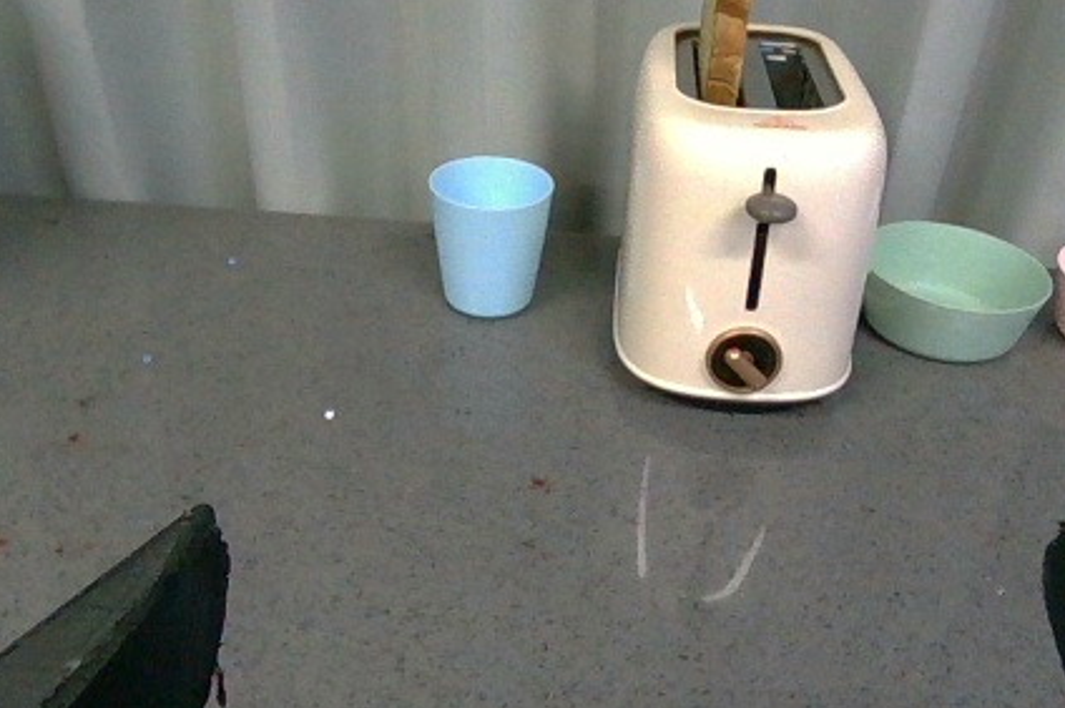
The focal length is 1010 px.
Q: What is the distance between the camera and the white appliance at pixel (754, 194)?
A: ~48.3 cm
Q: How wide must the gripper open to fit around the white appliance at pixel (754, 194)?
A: ~12.4 cm
